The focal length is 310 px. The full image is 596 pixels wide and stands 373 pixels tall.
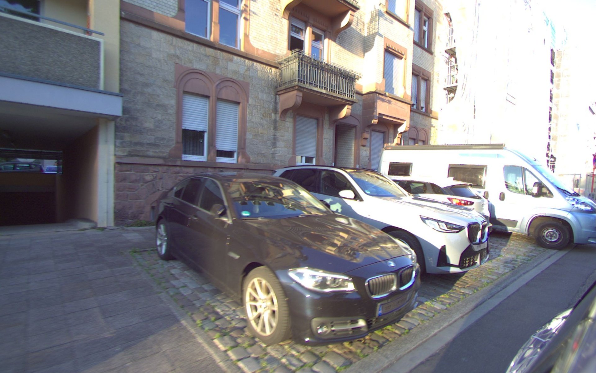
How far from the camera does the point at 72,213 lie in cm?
1184

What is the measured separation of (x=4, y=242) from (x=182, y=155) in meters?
4.11

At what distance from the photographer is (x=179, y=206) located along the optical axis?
14.9 ft

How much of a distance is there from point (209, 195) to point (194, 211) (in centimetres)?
30

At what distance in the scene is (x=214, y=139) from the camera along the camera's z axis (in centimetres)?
896

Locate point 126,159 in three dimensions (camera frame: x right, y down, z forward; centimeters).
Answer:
(-398, -54, 734)

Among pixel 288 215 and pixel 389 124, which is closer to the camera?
pixel 288 215

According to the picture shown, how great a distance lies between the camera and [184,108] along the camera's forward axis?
8550mm

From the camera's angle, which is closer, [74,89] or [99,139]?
[74,89]

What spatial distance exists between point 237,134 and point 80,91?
428 centimetres

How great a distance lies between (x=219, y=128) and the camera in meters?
9.25

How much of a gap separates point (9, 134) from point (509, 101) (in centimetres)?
2686

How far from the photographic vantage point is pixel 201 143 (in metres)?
9.55

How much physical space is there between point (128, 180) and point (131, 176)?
0.11 metres

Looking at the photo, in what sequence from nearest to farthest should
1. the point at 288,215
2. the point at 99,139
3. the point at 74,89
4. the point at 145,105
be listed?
the point at 288,215 → the point at 74,89 → the point at 99,139 → the point at 145,105

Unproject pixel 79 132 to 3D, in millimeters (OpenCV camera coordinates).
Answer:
(-6422, -1447, 9247)

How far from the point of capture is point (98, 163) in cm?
712

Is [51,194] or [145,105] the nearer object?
[145,105]

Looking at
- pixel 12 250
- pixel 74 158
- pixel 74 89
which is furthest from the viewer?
pixel 74 158

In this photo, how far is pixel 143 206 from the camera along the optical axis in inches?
306

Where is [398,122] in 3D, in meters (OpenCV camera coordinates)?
(5.05, -2.77, 14.84)

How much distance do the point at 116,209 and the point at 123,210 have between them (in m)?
0.16

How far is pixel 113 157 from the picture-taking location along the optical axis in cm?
728
